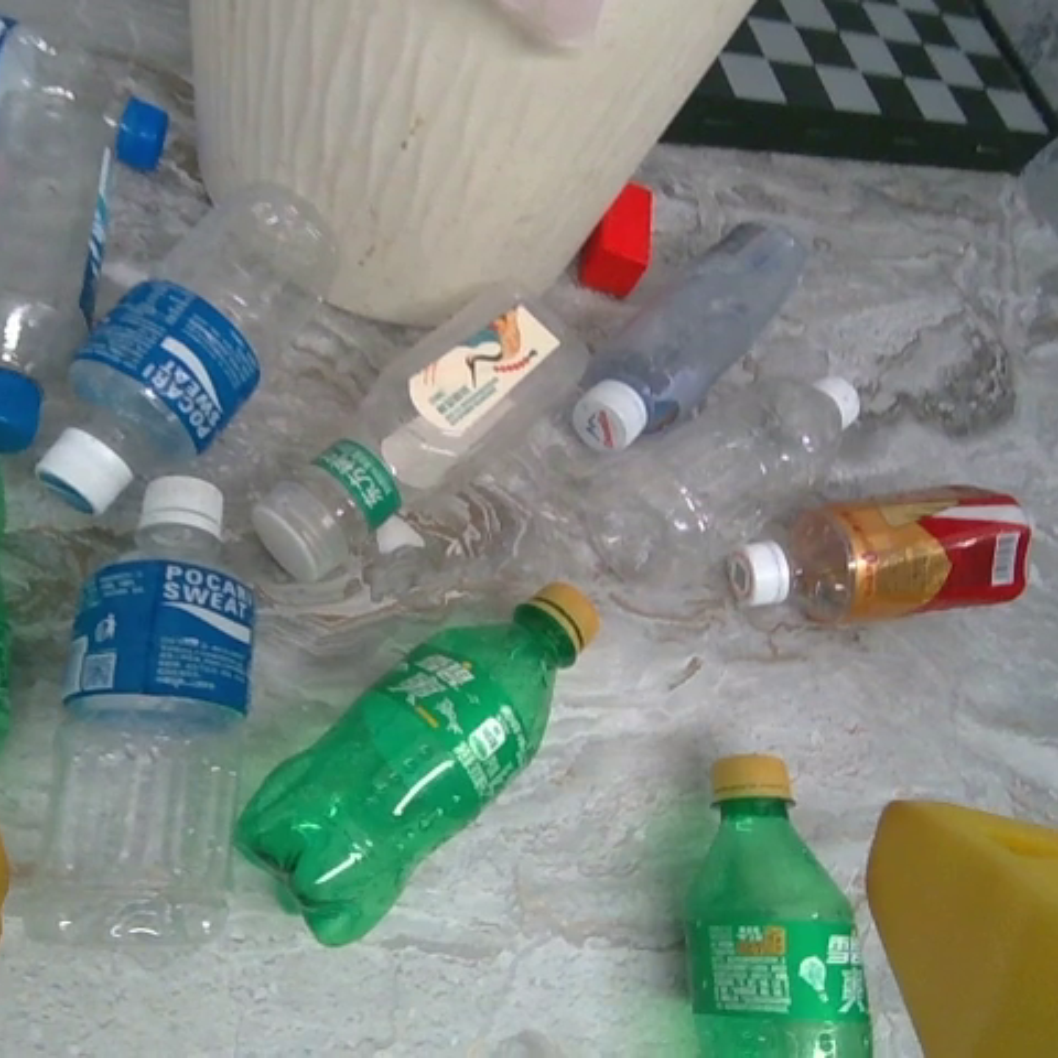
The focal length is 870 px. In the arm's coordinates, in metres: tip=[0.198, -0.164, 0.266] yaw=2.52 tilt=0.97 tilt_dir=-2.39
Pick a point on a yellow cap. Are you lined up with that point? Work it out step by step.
Yellow cap: pixel (741, 776)
Where the gripper would land, going straight down: (237, 949)
Error right in the picture ≈ 0.187 m
Error up in the picture ≈ 0.064 m
Picture right, in the arm's axes = (cos(yaw), sin(yaw)) = (cos(2.52), sin(2.52)) = (-0.813, 0.582)
Picture up, in the arm's axes = (-sin(yaw), cos(yaw)) = (-0.582, -0.813)
Move = error right * picture right + error up * picture up = 0.187 * (-0.813, 0.582) + 0.064 * (-0.582, -0.813) = (-0.189, 0.057) m
Goal = tip + move = (0.198, -0.164) + (-0.189, 0.057) = (0.009, -0.107) m
Distance to move = sqrt((-0.189)^2 + 0.057^2) = 0.197 m
Lined up (within 0.02 m)? 0.197 >= 0.02, so no
